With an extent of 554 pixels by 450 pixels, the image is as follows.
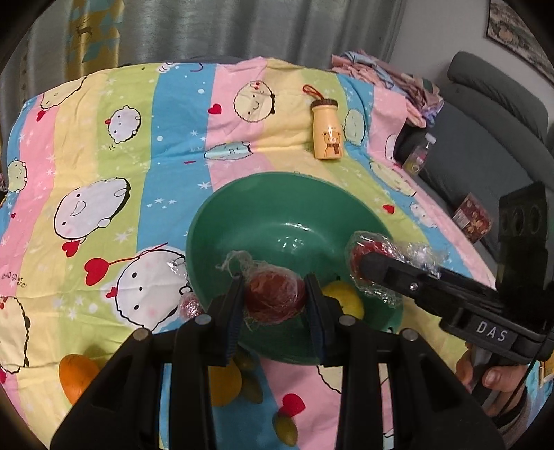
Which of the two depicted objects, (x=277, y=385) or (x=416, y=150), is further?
(x=416, y=150)

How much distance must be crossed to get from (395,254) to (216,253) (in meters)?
0.17

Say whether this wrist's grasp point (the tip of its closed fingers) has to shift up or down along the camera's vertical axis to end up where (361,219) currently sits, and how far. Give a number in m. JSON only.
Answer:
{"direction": "up", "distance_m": 0.043}

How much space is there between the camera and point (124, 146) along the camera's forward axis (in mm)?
319

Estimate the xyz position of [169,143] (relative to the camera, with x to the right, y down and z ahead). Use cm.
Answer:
(-22.0, -16.7, 36.6)

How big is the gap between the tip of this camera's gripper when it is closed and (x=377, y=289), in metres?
0.07

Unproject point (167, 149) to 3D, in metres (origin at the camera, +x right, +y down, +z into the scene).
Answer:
(-0.225, -0.157, 0.370)

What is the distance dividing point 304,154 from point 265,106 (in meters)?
0.14

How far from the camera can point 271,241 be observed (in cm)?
26.6

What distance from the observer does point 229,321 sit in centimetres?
7.6

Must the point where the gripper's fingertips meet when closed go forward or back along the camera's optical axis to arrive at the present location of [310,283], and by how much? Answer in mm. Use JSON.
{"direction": "back", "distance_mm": 24}

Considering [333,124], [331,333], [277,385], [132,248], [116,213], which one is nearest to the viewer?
[331,333]

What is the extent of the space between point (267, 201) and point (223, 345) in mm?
205

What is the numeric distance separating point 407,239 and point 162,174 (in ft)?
1.49

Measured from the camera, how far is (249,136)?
1.368 ft

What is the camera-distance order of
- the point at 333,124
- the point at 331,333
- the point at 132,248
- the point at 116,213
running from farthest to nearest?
1. the point at 333,124
2. the point at 116,213
3. the point at 132,248
4. the point at 331,333

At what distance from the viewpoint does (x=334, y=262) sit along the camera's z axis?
0.26 meters

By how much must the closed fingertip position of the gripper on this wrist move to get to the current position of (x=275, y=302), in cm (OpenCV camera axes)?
(-0.1, 0.1, -3.4)

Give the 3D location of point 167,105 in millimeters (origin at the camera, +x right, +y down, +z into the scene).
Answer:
(-214, -234, 319)

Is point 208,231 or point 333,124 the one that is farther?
point 333,124

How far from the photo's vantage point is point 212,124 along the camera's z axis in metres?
0.37

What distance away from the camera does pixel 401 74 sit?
1.664 feet

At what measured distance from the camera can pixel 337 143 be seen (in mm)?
419

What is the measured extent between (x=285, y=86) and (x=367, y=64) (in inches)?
14.18

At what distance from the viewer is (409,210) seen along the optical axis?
40.5 cm

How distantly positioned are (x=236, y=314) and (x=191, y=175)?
31.7 cm

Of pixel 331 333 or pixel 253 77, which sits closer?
pixel 331 333
